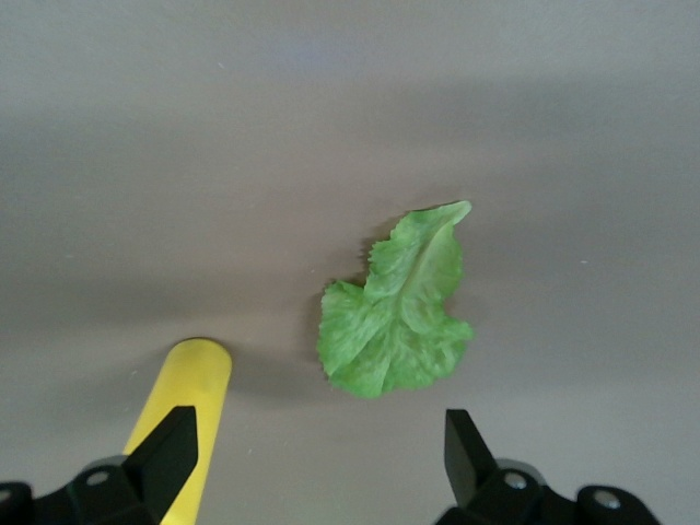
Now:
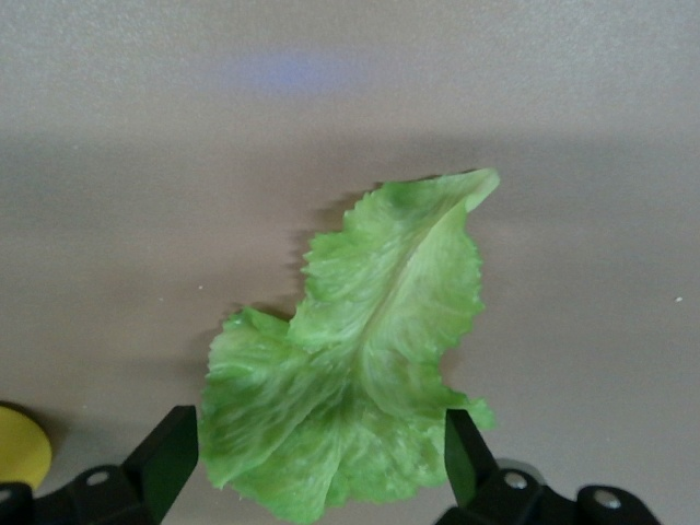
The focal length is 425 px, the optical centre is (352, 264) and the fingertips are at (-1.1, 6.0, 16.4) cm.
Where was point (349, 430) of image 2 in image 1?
[394, 344]
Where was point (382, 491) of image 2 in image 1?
[414, 380]
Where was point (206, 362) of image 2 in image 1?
[320, 310]
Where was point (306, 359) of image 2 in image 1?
[371, 306]
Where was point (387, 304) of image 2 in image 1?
[413, 275]
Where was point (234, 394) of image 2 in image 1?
[336, 326]
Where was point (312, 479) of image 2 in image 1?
[375, 372]
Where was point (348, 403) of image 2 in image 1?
[393, 329]
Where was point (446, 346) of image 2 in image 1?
[446, 295]
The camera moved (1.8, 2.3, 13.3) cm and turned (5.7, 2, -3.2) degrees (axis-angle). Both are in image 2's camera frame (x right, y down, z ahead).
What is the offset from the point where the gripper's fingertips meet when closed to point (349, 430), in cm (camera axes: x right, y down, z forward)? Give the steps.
Match in image 1: (394, 344)
Lens distortion: small
Corrected for the turn = (394, 344) rotated by (-5.7, -2, 3.2) degrees = (374, 390)
Disparity in y = 390 - 430 = -40 px
Pixels from centre = 390 - 264 = 126 px
Depth = (focal length * move down - pixels from centre * move ahead) / disparity = (425 * 2.3 - 126 * 13.3) / (-40) = (977.5 - 1675.8) / (-40) = -698.3 / (-40) = 17.5 cm
Right of the camera = (x - centre x) * depth / focal length = (349 - 352) * 17.5 / 425 = -0.1 cm
Down from the camera = (y - centre y) * depth / focal length = (430 - 264) * 17.5 / 425 = 6.8 cm
Offset = (right, down, depth) - fingertips = (-0.1, 6.8, 17.5) - (-1.1, 6.0, 16.4) = (1.0, 0.8, 1.1) cm
Is that point where the fingertips would close? maybe
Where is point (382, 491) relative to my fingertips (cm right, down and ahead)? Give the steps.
Match in image 1: (414, 380)
Lens distortion: small
Corrected for the turn = (414, 380) rotated by (-5.7, -2, 3.2) degrees = (393, 429)
Disparity in y = 429 - 491 = -62 px
Pixels from centre = 429 - 264 = 165 px
Depth = (focal length * move down - pixels from centre * move ahead) / disparity = (425 * 2.3 - 165 * 13.3) / (-62) = (977.5 - 2194.5) / (-62) = -1217 / (-62) = 19.6 cm
Right of the camera = (x - centre x) * depth / focal length = (382 - 352) * 19.6 / 425 = 1.4 cm
Down from the camera = (y - centre y) * depth / focal length = (491 - 264) * 19.6 / 425 = 10.5 cm
Offset = (right, down, depth) - fingertips = (1.4, 10.5, 19.6) - (-1.1, 6.0, 16.4) = (2.5, 4.5, 3.2) cm
Is that point where the fingertips would close? no
